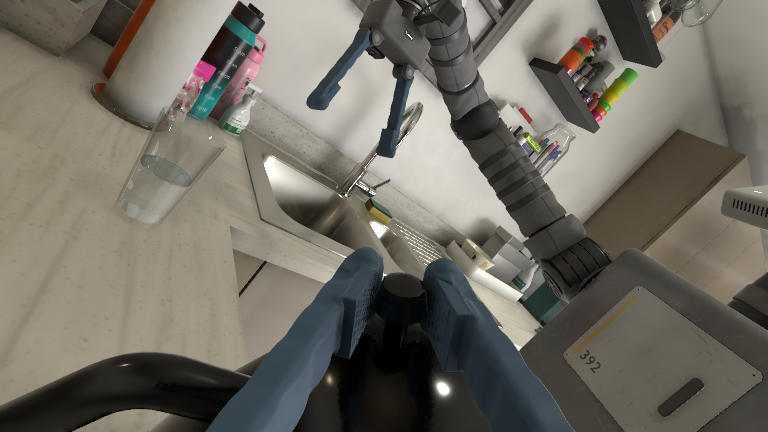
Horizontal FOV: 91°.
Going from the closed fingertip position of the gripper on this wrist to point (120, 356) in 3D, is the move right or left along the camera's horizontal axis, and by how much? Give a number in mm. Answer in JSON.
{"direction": "left", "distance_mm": 108}

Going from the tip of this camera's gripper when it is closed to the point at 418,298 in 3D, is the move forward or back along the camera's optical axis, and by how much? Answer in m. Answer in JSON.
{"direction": "back", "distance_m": 0.023}

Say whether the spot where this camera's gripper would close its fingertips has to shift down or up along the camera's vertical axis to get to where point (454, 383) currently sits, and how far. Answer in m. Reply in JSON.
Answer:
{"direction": "down", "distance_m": 0.038}

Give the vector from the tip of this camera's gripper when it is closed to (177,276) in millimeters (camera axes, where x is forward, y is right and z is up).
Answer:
(276, -251, -40)

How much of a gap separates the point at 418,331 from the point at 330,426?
5.8 centimetres

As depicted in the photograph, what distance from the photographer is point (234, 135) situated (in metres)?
0.998

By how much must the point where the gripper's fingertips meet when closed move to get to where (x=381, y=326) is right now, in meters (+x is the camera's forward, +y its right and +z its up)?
(0.003, -0.009, -0.020)

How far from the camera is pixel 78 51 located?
2.509 ft

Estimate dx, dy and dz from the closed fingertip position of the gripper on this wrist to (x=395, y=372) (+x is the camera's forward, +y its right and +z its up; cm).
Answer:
(-1.9, -0.3, -3.2)

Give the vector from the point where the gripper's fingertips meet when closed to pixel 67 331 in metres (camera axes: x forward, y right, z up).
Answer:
(0.140, -0.268, -0.064)

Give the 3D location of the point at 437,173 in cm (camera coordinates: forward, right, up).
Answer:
(153.8, 21.5, 17.1)

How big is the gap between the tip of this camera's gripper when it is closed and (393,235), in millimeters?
1159

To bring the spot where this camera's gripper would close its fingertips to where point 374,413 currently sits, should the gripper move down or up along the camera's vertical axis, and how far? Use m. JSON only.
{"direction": "down", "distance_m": 0.042}

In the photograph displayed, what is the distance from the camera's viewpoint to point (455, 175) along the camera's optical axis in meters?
1.580

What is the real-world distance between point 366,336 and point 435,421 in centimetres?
4.5

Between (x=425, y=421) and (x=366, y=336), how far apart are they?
0.140 ft

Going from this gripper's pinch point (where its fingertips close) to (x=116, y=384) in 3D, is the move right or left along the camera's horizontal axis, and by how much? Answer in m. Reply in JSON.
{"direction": "left", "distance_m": 0.104}

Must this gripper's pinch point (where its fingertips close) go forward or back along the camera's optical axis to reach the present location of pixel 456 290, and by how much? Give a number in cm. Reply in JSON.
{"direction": "back", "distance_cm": 2.3}

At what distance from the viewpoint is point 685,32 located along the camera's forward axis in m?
1.643

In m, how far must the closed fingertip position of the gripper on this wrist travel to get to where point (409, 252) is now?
1.109
